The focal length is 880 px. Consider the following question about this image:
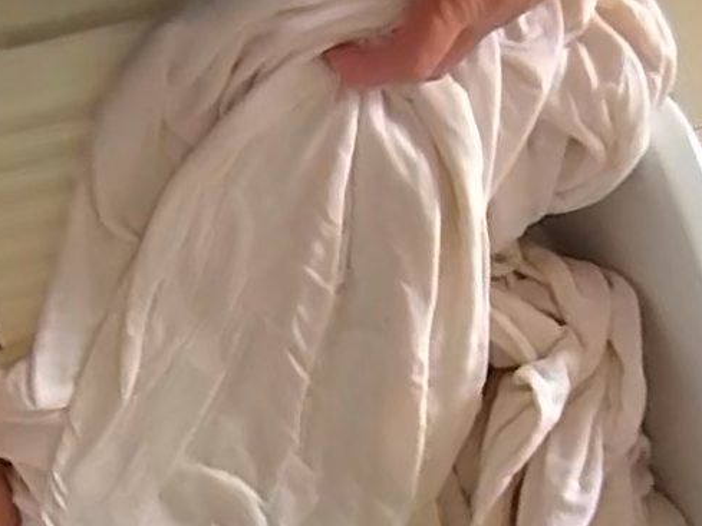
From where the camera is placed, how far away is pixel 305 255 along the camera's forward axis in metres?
0.408

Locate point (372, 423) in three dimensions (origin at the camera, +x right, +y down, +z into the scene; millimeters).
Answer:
(11, 81, 436)

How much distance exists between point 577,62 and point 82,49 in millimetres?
230

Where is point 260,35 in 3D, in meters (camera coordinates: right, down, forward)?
(-0.036, -0.091, 0.364)

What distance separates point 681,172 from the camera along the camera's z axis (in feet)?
1.476

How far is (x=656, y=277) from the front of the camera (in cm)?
47.2

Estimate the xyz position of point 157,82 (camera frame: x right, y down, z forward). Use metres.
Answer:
(-0.082, -0.076, 0.384)

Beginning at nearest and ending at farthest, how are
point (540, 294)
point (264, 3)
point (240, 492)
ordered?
point (264, 3), point (240, 492), point (540, 294)

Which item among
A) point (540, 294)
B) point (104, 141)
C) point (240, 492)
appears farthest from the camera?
point (540, 294)

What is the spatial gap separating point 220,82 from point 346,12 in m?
0.061

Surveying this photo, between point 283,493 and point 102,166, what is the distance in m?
0.185

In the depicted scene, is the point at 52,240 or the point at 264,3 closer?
the point at 264,3

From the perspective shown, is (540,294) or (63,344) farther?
(540,294)

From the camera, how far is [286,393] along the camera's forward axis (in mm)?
427

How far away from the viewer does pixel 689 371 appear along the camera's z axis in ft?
1.529

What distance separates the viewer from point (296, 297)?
1.360ft

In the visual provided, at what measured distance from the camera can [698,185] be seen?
44.9cm

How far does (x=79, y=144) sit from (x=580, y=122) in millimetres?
233

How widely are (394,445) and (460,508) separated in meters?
0.093

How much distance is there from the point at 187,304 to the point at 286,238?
58mm

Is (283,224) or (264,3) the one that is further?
(283,224)

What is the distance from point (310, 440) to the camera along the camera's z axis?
440 millimetres

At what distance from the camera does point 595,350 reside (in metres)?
0.471
